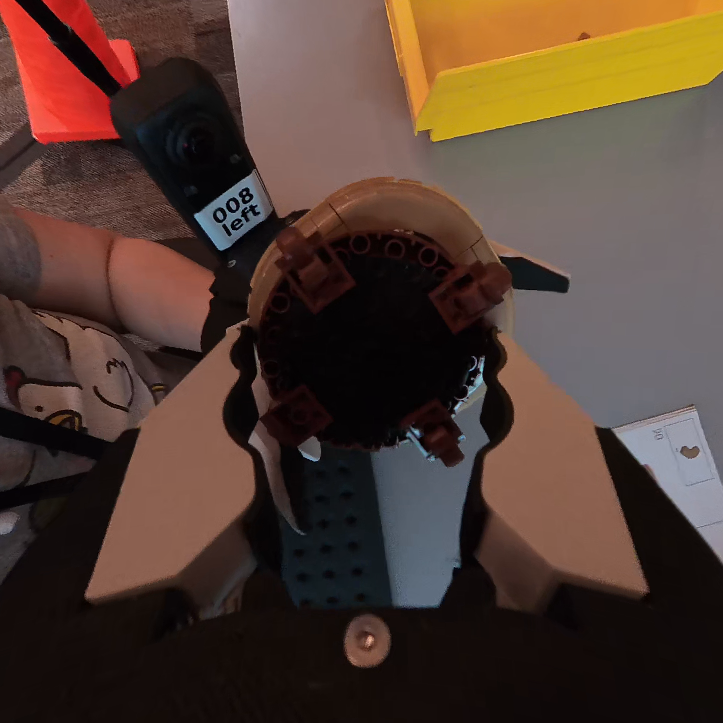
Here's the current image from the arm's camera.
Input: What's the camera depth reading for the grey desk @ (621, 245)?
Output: 367 mm
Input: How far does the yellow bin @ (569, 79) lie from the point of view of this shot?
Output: 324 mm
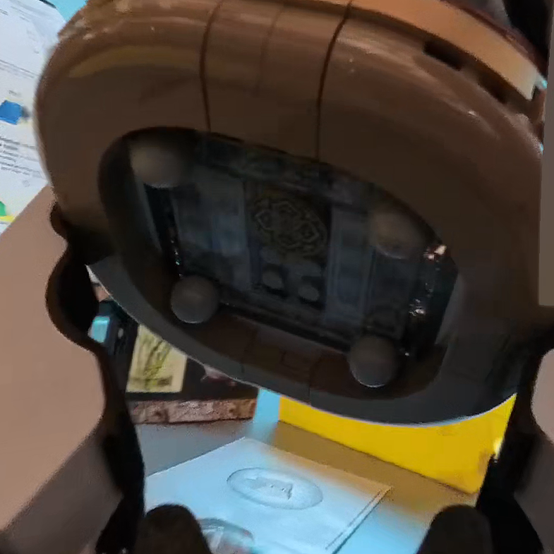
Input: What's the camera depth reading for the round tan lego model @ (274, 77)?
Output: 66 mm
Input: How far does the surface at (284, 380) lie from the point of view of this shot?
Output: 120 mm
